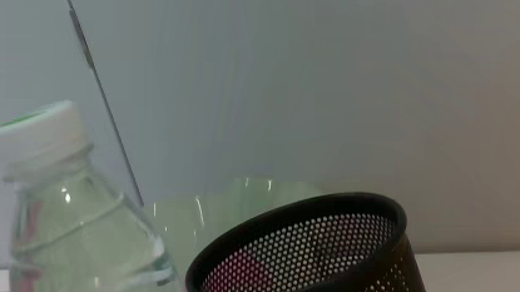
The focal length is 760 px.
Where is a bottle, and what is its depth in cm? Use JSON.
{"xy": [78, 243], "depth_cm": 26.1}
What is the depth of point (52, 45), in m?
0.597
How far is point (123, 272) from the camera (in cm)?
26.2
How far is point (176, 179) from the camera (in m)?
0.568
